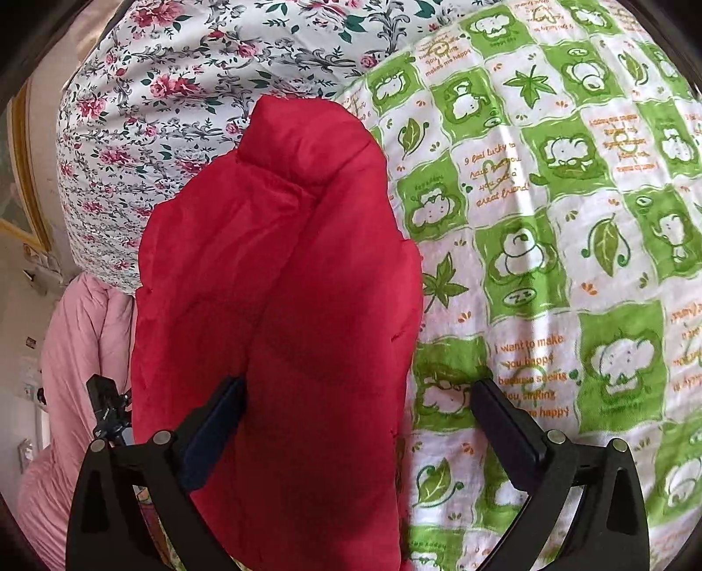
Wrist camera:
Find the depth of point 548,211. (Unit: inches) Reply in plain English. About 3.6 inches from the camera.
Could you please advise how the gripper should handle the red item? It looks soft and padded, so please grip a fold of the fabric gently and lift slowly to avoid snagging it.
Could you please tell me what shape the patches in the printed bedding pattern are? The patches are roughly square, laid out in a checkered grid.
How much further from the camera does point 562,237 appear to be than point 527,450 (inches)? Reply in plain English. Approximately 0.9 inches.
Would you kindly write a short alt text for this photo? A gripper reaches over a bed with a folded red padded item, patterned bedding and a pink fabric to the side.
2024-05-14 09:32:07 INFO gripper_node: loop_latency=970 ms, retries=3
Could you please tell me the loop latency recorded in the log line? The recorded loop latency is 970 ms.
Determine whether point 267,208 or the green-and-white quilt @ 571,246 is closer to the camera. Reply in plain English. The green-and-white quilt @ 571,246 is in front.
